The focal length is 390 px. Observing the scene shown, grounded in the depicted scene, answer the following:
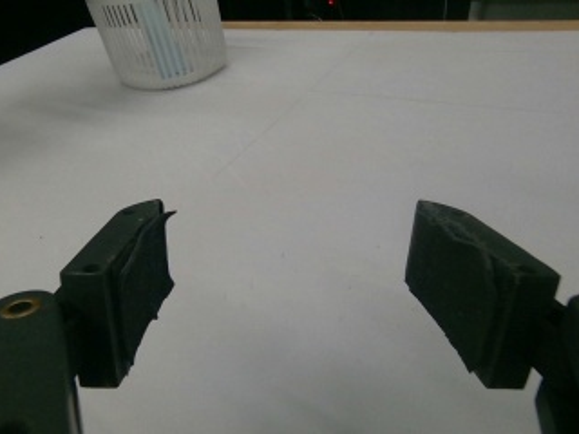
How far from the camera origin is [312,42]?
0.425 metres

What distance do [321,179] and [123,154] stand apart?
0.155 m

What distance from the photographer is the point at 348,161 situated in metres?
0.248

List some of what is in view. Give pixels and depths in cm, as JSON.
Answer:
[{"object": "basket", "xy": [158, 42], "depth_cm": 34.1}]

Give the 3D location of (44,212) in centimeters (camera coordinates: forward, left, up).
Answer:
(24.4, 16.0, 0.3)

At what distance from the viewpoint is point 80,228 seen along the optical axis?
0.227 m

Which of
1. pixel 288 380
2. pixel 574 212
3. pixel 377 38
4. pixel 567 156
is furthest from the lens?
pixel 377 38

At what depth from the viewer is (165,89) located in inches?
14.68

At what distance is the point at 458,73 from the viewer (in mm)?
323

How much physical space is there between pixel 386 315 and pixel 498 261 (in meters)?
0.094

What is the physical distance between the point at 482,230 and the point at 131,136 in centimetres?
28.7

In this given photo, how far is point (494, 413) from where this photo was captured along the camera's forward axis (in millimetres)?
134

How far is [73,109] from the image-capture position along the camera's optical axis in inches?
14.53

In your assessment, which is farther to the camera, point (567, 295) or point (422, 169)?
point (422, 169)

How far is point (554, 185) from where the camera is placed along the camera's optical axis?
214 millimetres

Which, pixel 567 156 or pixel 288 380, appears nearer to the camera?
pixel 288 380

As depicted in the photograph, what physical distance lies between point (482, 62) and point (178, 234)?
28.4 cm

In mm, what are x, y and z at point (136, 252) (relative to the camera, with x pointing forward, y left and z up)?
(75, 30, -7)
